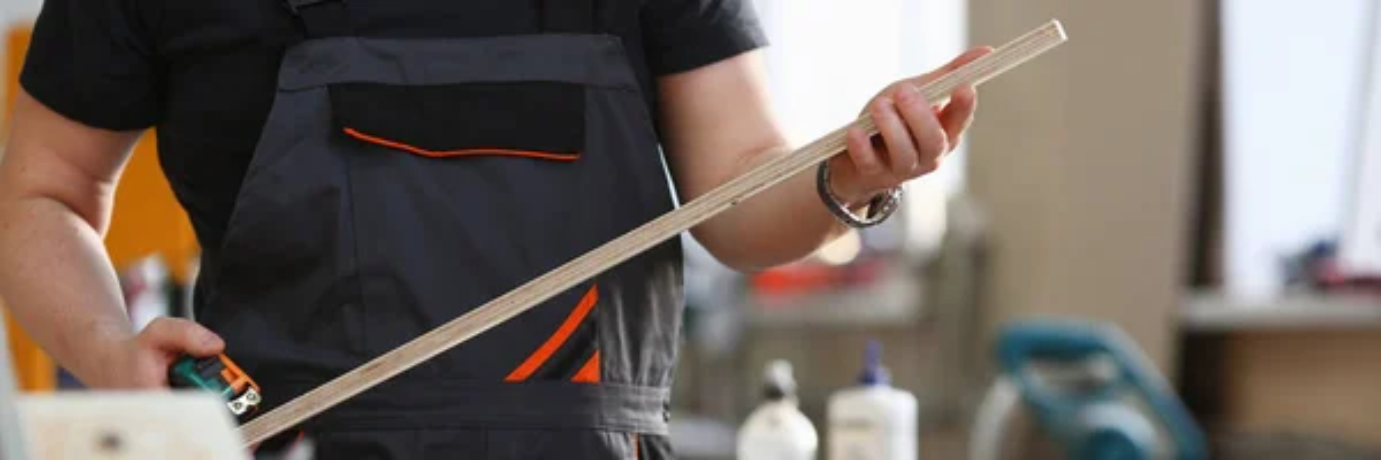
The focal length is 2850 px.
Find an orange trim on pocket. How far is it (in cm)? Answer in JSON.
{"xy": [459, 150], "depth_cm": 224.0}
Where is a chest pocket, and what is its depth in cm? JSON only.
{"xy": [466, 118], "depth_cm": 224.6}
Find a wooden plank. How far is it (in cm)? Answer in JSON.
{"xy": [622, 249], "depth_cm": 208.2}
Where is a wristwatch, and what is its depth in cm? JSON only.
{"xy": [843, 210], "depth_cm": 219.9}
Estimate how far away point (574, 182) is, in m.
2.257
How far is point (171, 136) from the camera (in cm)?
232.7
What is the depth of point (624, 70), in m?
2.296
